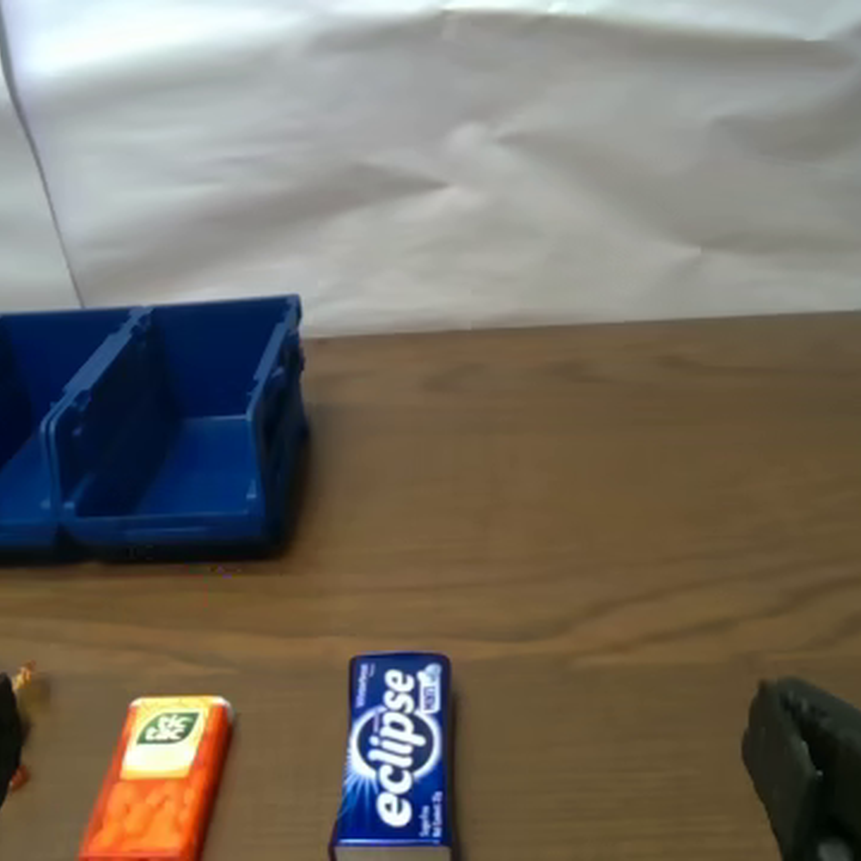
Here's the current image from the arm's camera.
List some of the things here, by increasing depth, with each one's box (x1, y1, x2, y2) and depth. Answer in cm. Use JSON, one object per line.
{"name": "blue eclipse gum pack", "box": [330, 653, 457, 861], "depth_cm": 25.4}
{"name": "orange tic tac box", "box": [79, 696, 232, 861], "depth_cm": 26.1}

